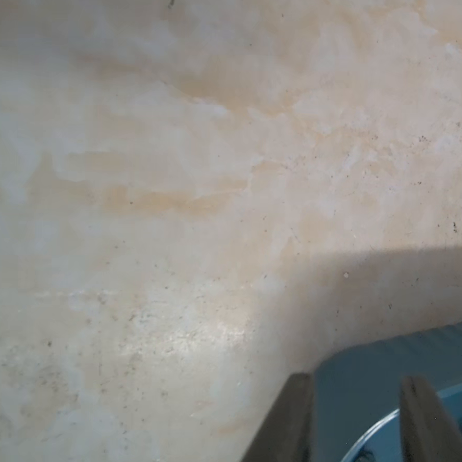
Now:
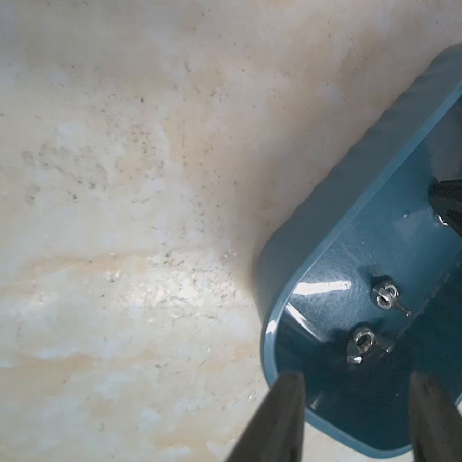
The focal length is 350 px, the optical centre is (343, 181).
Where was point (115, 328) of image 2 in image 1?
out of view
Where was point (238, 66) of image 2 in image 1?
[160, 285]
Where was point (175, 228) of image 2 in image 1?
[94, 453]
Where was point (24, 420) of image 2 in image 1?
out of view
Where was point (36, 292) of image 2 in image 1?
out of view
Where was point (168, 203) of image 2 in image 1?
[85, 432]
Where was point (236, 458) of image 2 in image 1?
on the gripper
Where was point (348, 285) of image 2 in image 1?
hidden
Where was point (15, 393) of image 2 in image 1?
out of view
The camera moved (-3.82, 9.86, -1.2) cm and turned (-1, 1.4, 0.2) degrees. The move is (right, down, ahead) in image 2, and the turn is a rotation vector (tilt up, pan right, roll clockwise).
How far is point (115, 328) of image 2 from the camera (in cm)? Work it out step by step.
In image 1: out of view, so can't triangulate
Depth ~ 17.9 cm
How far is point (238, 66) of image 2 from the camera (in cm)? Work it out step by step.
In image 1: (160, 285)
Lens distortion: small, but non-square pixels can throw off triangulation
Depth ~ 17.8 cm
